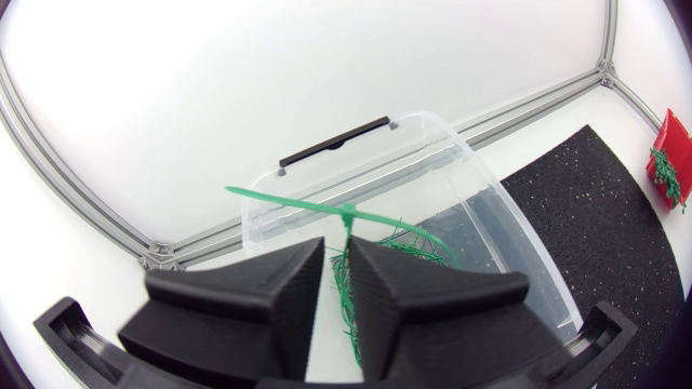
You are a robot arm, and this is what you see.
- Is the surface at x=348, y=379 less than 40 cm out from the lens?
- yes
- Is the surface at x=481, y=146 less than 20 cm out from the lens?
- no
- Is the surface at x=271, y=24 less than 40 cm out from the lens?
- yes
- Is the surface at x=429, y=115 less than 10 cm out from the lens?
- no
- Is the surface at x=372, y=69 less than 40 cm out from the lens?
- yes
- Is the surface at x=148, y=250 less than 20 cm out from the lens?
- no
